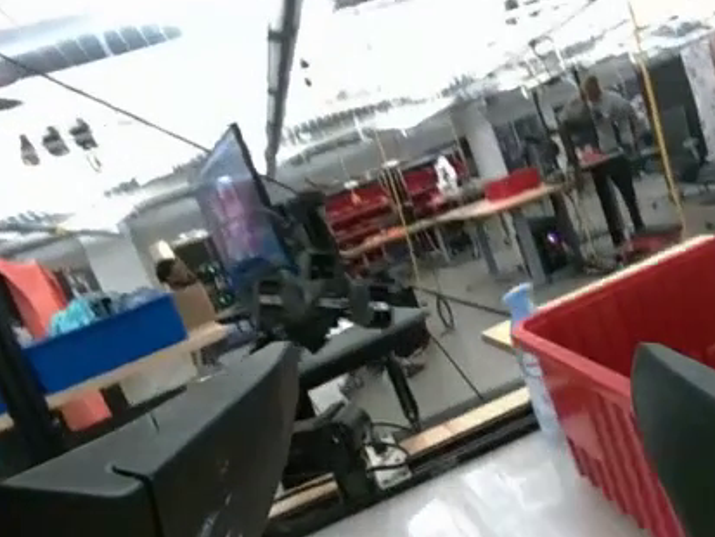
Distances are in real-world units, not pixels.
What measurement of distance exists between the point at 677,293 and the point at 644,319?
5.9cm

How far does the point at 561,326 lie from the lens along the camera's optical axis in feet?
2.301

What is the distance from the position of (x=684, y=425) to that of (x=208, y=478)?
0.230 feet

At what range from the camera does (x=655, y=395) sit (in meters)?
0.091

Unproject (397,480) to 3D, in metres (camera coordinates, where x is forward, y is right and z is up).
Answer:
(0.885, 0.065, -0.338)

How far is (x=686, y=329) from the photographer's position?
711 mm

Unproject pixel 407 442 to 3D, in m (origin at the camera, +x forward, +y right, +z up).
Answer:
(0.971, 0.090, -0.305)

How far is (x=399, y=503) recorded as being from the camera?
2.714 feet

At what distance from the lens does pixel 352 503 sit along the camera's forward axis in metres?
0.857

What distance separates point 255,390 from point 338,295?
673 mm

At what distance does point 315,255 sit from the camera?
2.580ft

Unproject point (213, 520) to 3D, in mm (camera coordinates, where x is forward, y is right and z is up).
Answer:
(73, -18, -32)

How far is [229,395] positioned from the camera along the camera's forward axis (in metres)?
0.080

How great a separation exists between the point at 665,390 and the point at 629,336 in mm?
696

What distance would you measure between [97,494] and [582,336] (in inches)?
28.67

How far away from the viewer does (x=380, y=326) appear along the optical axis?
2.527ft

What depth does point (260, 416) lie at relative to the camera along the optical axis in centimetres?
8.6

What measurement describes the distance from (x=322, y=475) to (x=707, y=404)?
952 mm
